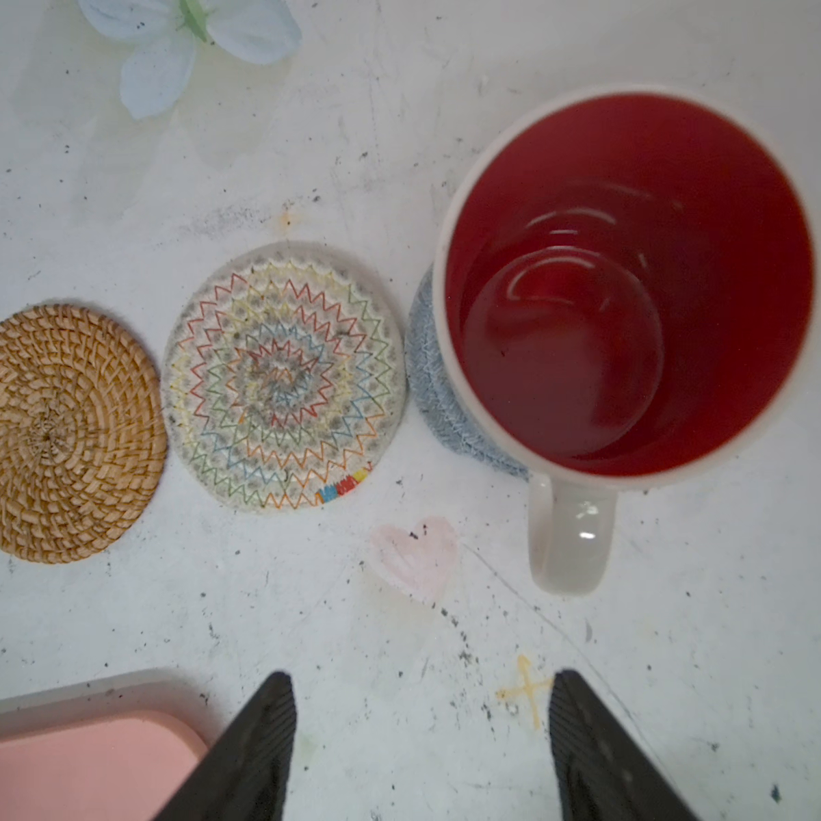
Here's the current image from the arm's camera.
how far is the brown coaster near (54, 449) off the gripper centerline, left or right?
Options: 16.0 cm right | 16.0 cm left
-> 16.0 cm left
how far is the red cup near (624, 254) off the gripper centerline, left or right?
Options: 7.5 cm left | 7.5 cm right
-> 7.5 cm right
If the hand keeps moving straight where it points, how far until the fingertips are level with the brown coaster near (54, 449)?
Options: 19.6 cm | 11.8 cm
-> 11.8 cm
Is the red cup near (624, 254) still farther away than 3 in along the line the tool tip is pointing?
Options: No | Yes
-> Yes
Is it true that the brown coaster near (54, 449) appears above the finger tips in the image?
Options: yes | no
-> yes
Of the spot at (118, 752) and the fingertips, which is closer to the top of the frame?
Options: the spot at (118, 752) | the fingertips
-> the fingertips
